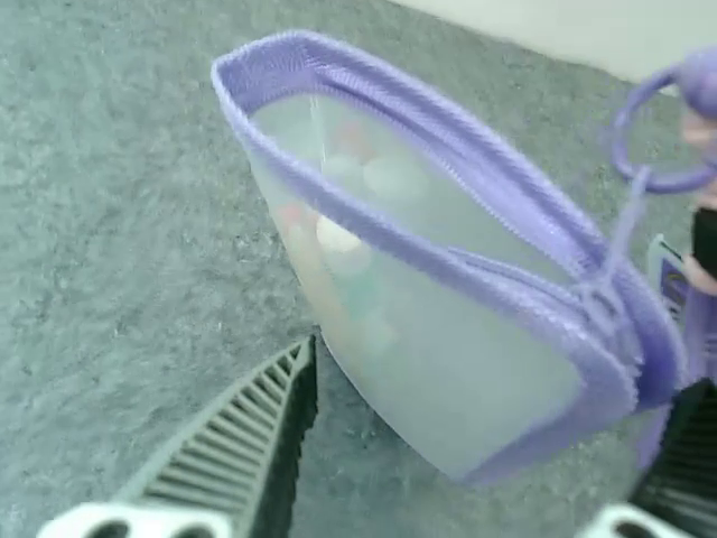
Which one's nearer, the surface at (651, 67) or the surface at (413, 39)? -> surface at (413, 39)
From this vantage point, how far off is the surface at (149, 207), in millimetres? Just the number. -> 312
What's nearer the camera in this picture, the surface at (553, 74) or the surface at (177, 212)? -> surface at (177, 212)
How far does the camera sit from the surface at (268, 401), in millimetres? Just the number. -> 98
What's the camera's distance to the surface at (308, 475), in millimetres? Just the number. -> 274
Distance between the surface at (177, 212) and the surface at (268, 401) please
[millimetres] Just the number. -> 247
